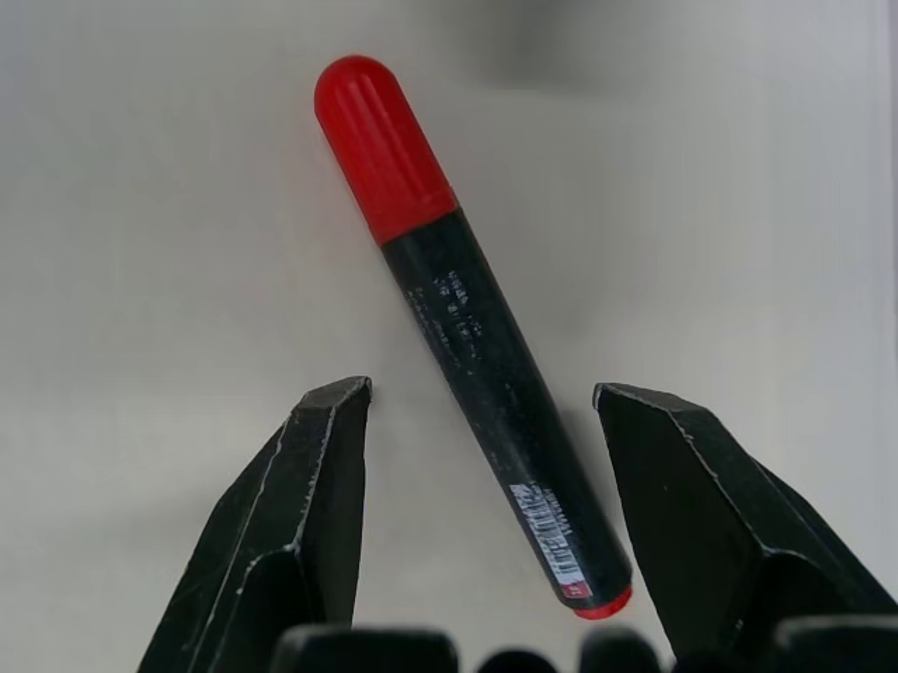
1. Width across the black red-capped marker, please. In cm, please.
approx. 1.7 centimeters
2. The length of the black red-capped marker is what in cm?
approx. 12.6 centimeters
